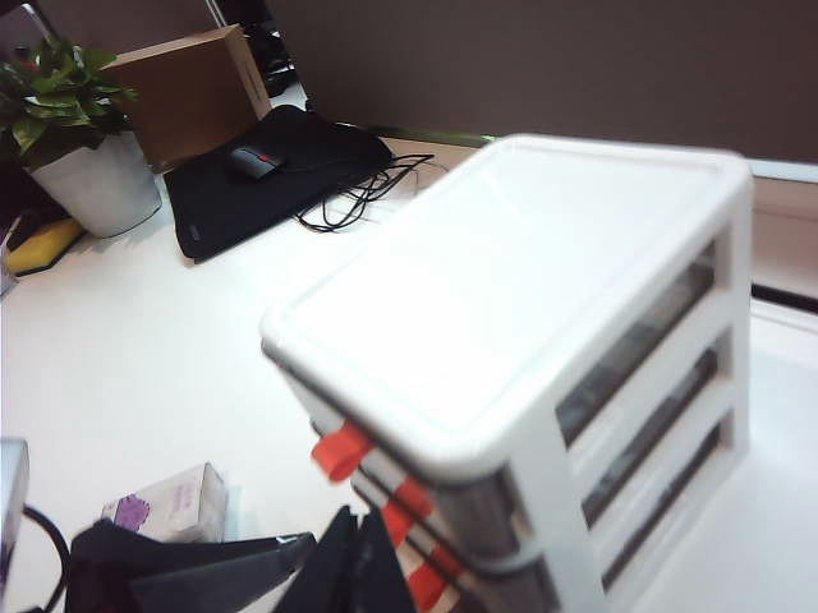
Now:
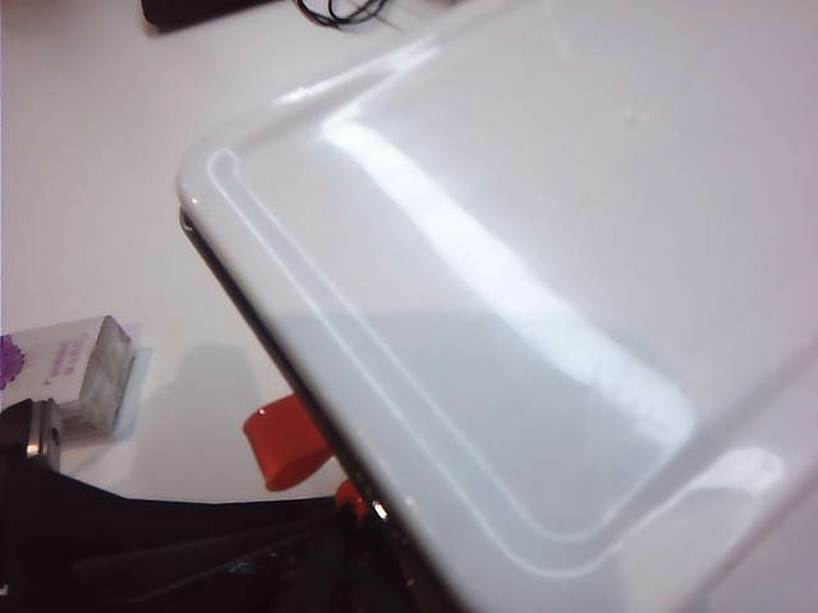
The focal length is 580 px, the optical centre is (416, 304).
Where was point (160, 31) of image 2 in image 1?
[195, 261]
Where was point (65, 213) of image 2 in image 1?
[149, 407]
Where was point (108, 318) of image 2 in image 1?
[207, 464]
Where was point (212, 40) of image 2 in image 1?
[238, 260]
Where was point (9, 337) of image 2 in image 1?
[133, 495]
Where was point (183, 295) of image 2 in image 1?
[255, 442]
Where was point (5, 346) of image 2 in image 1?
[132, 502]
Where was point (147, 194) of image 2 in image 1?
[212, 378]
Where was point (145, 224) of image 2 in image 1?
[214, 399]
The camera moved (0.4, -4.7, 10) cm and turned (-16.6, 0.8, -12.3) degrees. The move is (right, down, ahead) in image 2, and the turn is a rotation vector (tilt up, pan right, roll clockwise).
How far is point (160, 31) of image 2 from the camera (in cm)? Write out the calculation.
Same point in image 1: (195, 261)
Lens distortion: small
Without the rotation = (195, 261) rotated by (16.6, -0.8, 12.3) degrees = (202, 31)
Disparity in x = 202 - 160 = 42 px
Pixels from centre = 202 - 416 = -214 px
Depth = (focal length * move right - pixels from centre * move ahead) / disparity = (580 * 0.4 - (-214) * 10) / 42 = (232 - (-2140)) / 42 = 2372 / 42 = 56.5 cm
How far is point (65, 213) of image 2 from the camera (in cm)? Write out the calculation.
Same point in image 1: (149, 407)
Lens distortion: small
Without the rotation = (149, 407) rotated by (16.6, -0.8, 12.3) degrees = (140, 178)
Disparity in x = 140 - 65 = 75 px
Pixels from centre = 140 - 416 = -276 px
Depth = (focal length * move right - pixels from centre * move ahead) / disparity = (580 * 0.4 - (-276) * 10) / 75 = (232 - (-2760)) / 75 = 2992 / 75 = 39.9 cm
